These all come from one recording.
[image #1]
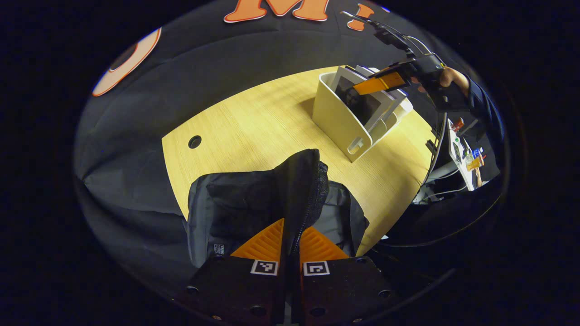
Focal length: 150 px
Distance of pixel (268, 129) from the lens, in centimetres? 45.9
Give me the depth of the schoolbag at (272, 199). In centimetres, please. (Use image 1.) 33.4
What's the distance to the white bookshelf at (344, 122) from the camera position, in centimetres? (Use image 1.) 33.9
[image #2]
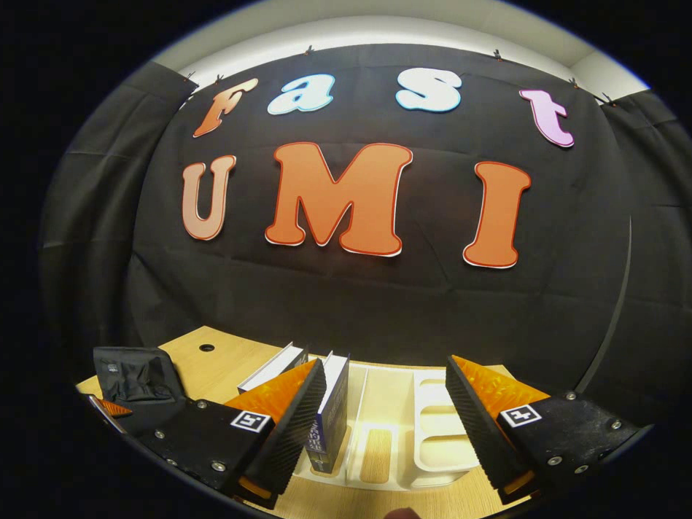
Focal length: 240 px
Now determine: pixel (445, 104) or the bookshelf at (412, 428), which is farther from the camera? pixel (445, 104)
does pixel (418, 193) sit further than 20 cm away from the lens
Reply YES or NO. YES
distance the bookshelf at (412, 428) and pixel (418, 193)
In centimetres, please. 51.7
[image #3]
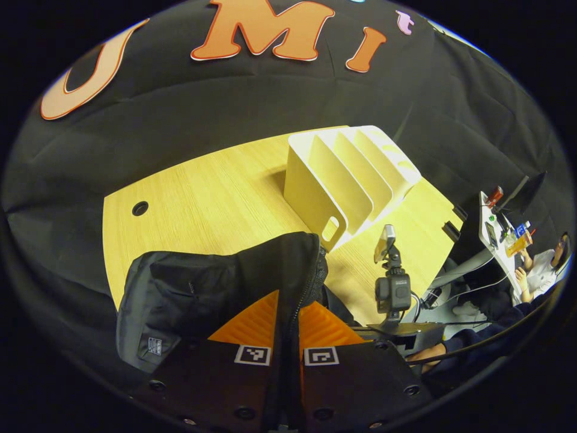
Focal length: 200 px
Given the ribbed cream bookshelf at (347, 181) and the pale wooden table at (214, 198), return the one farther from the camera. pale wooden table
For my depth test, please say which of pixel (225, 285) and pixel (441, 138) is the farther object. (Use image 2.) pixel (225, 285)
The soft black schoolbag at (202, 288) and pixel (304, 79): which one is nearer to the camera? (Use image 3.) soft black schoolbag at (202, 288)
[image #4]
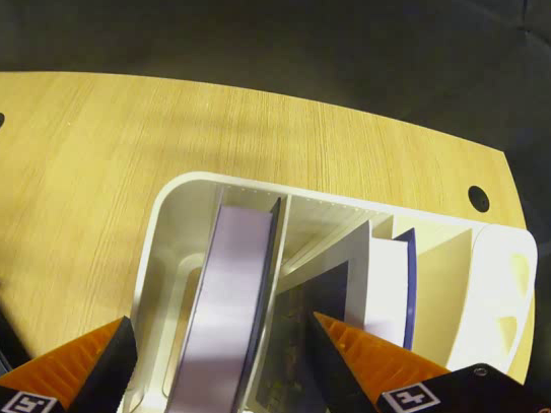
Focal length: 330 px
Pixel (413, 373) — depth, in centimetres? 9.3
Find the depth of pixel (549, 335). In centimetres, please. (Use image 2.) 47.5
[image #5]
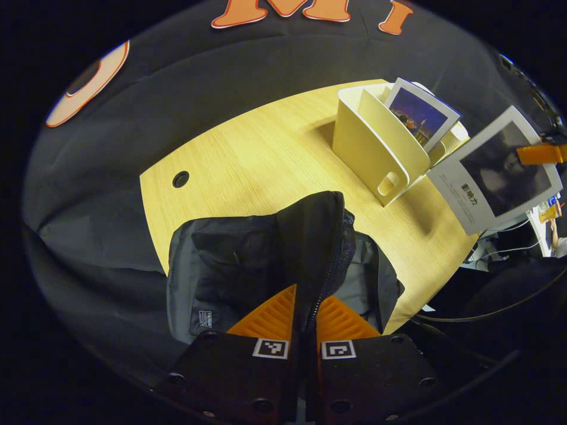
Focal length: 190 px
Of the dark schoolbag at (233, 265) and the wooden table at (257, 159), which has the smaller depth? dark schoolbag
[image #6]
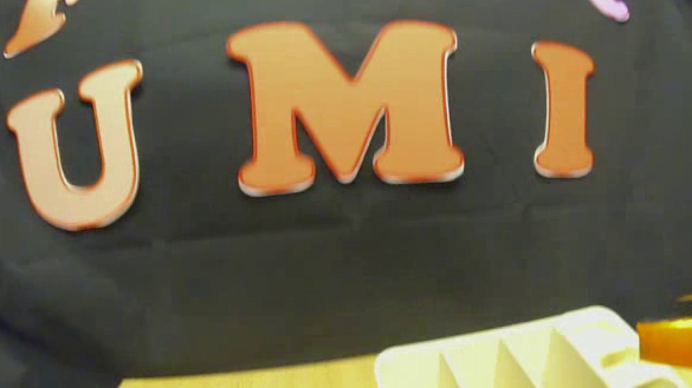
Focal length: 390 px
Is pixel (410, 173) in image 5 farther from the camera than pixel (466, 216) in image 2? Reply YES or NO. NO
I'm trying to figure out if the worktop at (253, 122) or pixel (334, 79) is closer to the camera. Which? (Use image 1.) pixel (334, 79)
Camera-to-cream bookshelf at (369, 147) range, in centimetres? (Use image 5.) 31.3
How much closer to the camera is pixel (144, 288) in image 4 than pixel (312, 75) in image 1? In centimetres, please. 41.7
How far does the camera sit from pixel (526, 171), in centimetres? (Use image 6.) 65.7
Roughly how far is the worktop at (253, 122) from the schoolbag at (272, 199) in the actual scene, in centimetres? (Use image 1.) 30.5
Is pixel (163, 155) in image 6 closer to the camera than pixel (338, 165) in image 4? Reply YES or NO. NO
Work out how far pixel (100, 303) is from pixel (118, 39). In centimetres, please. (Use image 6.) 55.3
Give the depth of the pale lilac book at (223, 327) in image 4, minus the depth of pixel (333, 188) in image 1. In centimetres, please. -21.1
